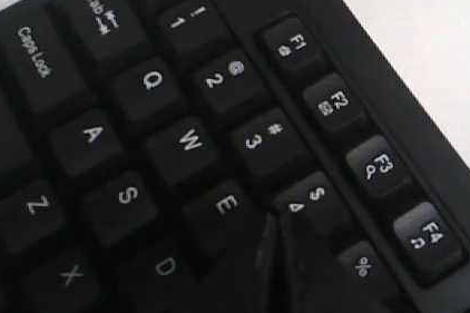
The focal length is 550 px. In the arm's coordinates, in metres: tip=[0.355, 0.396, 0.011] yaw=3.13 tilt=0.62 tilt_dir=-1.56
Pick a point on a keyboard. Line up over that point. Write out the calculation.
Keyboard: at (189, 88)
Spot straight below the gripper: (276, 281)
Error right in the image ≈ -0.023 m
Error up in the image ≈ 0.047 m
Image right, in the arm's axes = (cos(yaw), sin(yaw)) = (cos(3.13), sin(3.13)) = (-1.000, 0.012)
Image up, in the arm's axes = (-sin(yaw), cos(yaw)) = (-0.012, -1.000)
Move = error right × image right + error up × image up = -0.023 × (-1.000, 0.012) + 0.047 × (-0.012, -1.000) = (0.022, -0.047) m
Target = tip + move = (0.355, 0.396) + (0.022, -0.047) = (0.377, 0.349) m
Distance to move = √(0.022² + (-0.047)²) = 0.052 m
Lined up before the move (within 0.02 m)? 0.052 ≥ 0.02, so no
